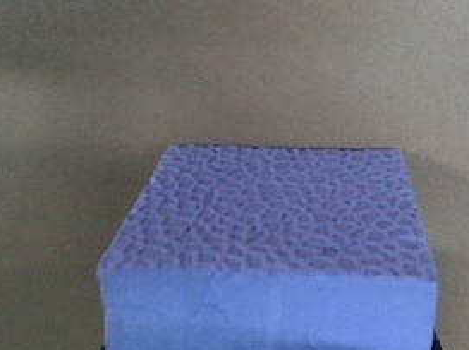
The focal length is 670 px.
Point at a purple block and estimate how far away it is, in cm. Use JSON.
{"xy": [270, 271], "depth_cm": 10.9}
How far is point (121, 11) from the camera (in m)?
0.158
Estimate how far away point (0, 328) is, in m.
0.179
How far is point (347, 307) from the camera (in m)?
0.109
